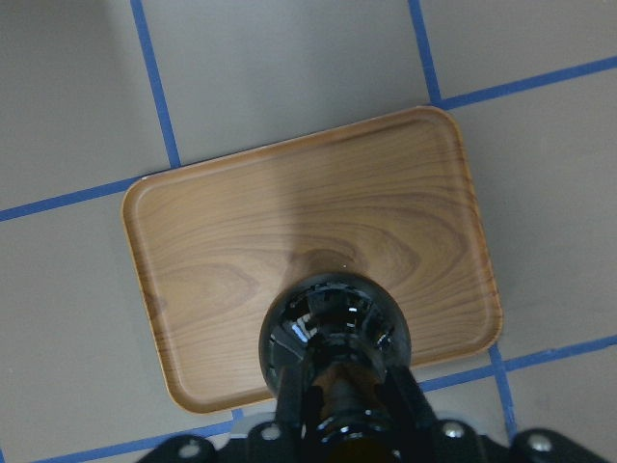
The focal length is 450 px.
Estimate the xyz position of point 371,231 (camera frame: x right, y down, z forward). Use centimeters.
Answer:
(5.3, 0.1, 40.4)

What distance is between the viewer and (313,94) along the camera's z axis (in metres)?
0.40

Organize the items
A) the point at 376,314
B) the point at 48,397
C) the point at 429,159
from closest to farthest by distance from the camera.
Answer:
the point at 376,314
the point at 429,159
the point at 48,397

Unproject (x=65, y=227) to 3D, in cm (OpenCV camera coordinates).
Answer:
(-23.2, -0.3, 41.8)

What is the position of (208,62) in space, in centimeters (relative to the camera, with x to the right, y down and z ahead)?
(-9.5, -15.3, 40.6)

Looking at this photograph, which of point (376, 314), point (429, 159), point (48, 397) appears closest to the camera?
point (376, 314)

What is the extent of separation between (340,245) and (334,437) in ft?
0.96

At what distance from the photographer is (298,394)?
13.9 cm

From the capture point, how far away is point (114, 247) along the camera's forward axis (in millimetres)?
416

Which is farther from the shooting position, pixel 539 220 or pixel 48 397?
pixel 48 397

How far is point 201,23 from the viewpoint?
40.5 cm

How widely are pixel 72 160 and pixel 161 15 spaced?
0.513ft

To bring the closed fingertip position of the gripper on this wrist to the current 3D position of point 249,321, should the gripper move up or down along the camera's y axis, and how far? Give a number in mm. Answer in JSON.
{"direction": "down", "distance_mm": 26}

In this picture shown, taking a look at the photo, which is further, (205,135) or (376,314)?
(205,135)

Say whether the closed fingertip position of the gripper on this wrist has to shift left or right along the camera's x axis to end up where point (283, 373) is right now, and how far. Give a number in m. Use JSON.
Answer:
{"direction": "left", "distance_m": 0.022}

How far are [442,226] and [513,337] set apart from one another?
121 millimetres

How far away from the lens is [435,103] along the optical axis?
39.9 cm

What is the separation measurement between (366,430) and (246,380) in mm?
321

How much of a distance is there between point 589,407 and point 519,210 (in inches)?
7.58

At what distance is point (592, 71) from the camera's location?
1.288ft

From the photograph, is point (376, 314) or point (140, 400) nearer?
point (376, 314)

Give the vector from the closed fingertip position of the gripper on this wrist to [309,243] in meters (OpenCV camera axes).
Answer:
(-0.014, -0.047, 0.246)

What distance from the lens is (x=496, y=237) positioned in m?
0.40

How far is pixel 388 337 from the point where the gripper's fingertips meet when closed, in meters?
0.05

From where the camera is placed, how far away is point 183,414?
421mm

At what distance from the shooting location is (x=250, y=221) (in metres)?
0.41

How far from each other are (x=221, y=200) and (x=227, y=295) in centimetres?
8.8
